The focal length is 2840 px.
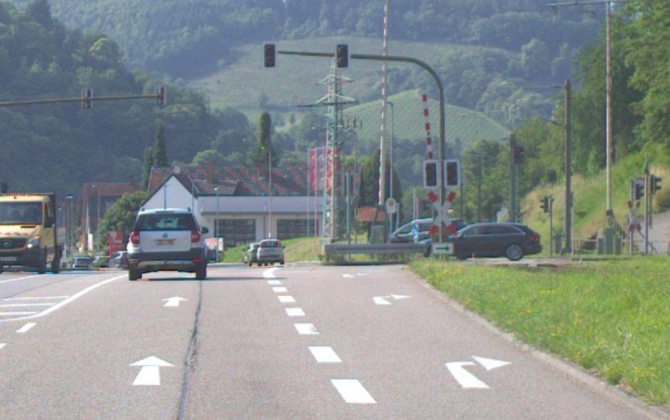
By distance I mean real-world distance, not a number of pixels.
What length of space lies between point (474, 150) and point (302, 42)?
18.4ft

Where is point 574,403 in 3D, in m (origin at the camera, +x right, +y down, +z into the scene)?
(1.81, 1.46, 21.69)

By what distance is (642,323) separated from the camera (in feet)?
90.3

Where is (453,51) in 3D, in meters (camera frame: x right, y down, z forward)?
(3.32, -4.42, 80.21)

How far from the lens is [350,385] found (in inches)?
917

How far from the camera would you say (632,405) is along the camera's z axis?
21719 mm

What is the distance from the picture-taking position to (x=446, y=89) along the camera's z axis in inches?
3151

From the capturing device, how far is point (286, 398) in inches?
858

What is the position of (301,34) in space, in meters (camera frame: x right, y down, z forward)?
(-0.91, -4.84, 79.28)

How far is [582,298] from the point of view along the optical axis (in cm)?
3225

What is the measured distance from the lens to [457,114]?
263 ft

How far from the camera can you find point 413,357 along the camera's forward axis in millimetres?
27257

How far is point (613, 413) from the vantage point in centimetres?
2085
